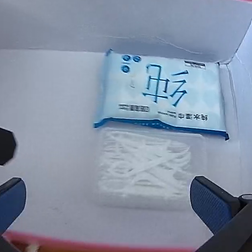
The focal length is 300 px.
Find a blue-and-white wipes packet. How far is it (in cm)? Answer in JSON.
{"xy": [163, 95], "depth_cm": 27.0}
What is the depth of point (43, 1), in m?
0.257
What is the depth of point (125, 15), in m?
0.265
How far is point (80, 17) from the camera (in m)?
0.272
